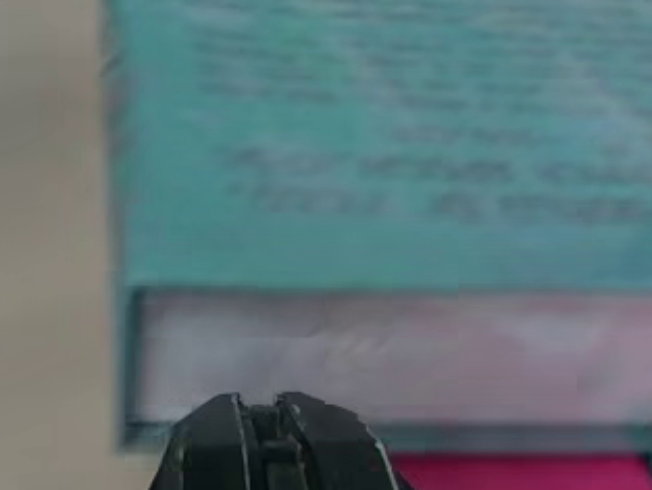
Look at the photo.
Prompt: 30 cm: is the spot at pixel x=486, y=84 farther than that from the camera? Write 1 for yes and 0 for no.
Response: 0

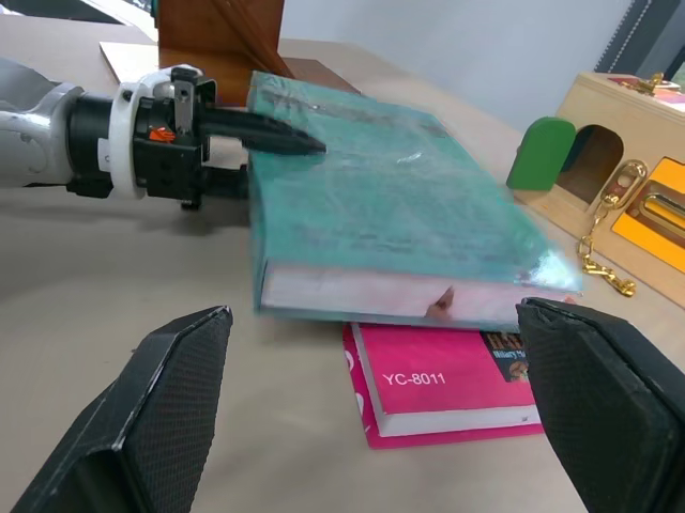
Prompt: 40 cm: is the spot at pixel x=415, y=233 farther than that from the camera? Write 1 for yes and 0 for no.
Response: 0

